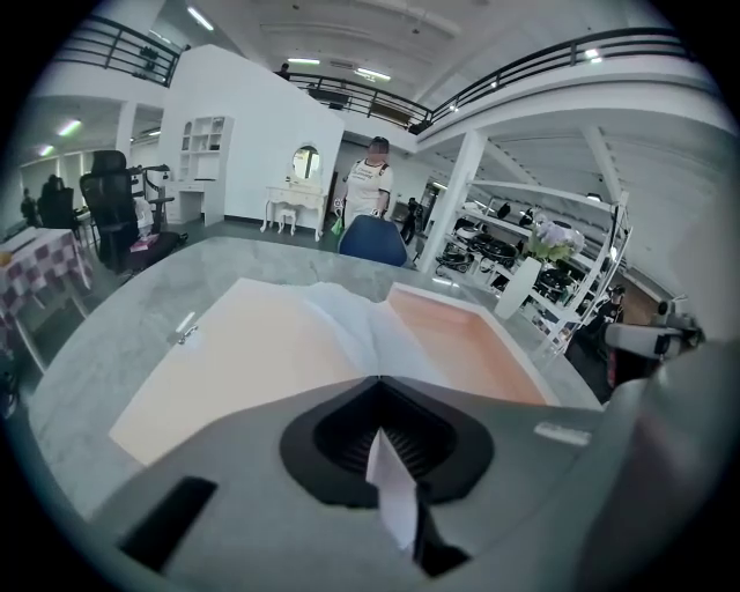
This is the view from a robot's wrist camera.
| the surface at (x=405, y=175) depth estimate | 4.587 m. |
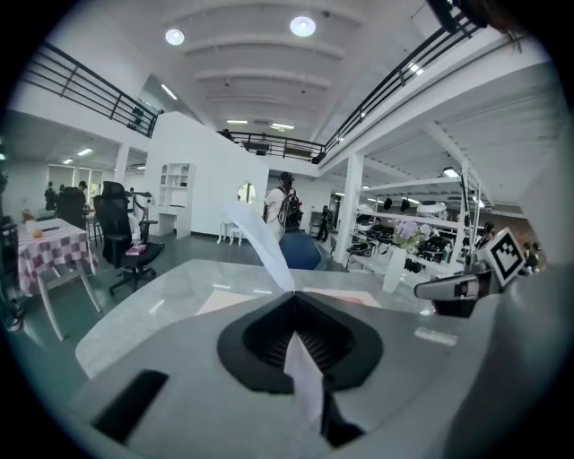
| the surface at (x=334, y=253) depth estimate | 3.189 m. |
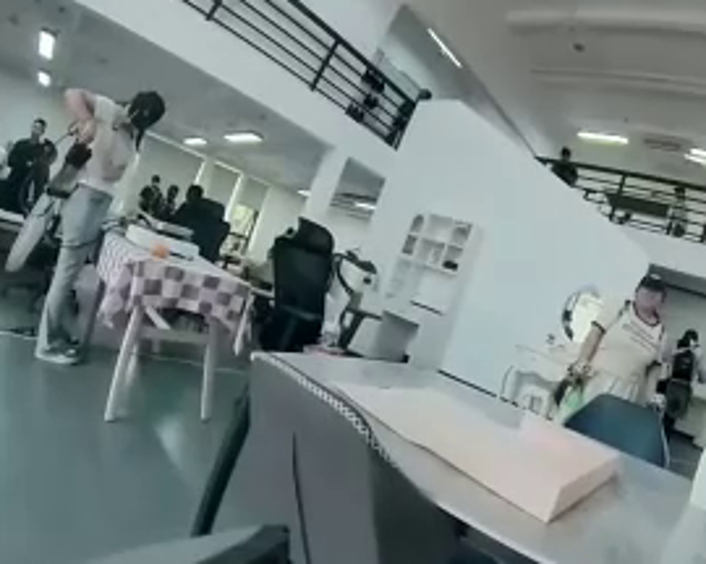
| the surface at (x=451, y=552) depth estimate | 0.474 m. |
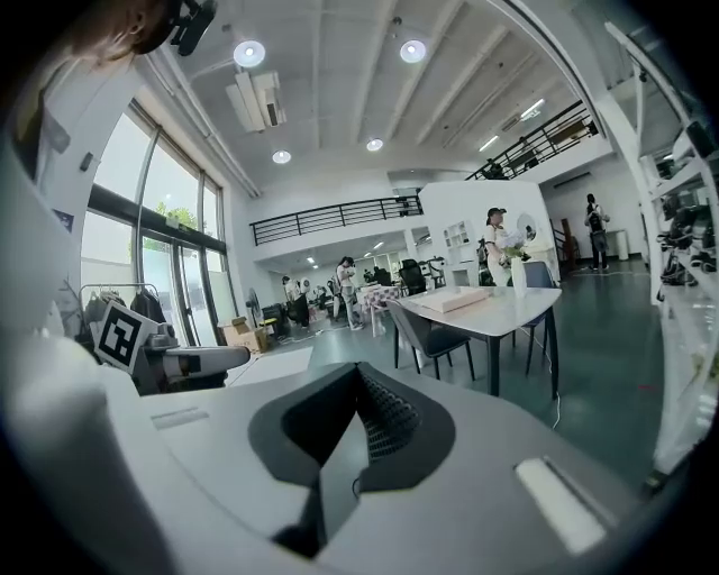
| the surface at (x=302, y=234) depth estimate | 5.309 m. |
